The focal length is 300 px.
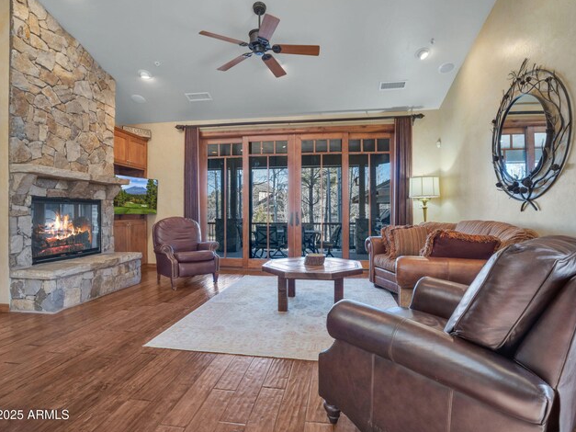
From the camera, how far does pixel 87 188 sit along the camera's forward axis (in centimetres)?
418

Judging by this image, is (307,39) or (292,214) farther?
(292,214)

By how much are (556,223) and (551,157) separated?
20.3 inches

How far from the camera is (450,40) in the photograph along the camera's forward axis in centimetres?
384

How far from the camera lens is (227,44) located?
4027mm

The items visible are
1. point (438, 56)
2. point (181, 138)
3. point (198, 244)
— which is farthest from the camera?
point (181, 138)

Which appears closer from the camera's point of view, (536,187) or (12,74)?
(536,187)

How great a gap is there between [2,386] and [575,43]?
4.36 meters

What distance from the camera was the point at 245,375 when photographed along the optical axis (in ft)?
6.58

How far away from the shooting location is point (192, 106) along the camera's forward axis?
209 inches

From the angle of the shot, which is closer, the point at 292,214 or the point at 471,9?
the point at 471,9

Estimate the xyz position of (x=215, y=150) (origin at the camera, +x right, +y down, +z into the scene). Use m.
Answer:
(-1.42, -1.29, 5.96)

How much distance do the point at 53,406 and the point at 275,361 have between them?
130 cm

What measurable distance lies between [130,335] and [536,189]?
370 cm

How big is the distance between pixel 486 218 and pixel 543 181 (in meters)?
1.12

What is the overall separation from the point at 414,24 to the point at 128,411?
4.59 meters

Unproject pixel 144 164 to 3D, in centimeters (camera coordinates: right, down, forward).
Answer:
(-278, -99, 591)

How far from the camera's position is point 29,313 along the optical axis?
321cm

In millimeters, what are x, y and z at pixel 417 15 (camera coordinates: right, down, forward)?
(1515, -2347, 3544)

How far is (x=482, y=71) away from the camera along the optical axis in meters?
3.56

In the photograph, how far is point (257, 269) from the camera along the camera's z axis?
18.6 ft

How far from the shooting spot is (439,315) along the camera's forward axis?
1787 millimetres

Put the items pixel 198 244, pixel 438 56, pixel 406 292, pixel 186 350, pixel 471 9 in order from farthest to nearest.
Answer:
pixel 198 244, pixel 438 56, pixel 471 9, pixel 406 292, pixel 186 350
